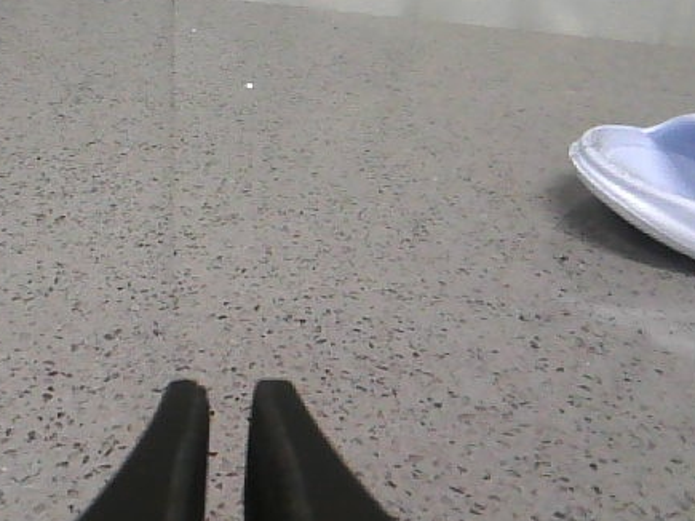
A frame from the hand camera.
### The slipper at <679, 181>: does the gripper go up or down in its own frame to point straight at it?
down

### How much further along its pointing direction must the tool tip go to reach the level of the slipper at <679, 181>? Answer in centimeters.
around 19.9 centimeters

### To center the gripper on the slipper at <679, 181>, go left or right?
right

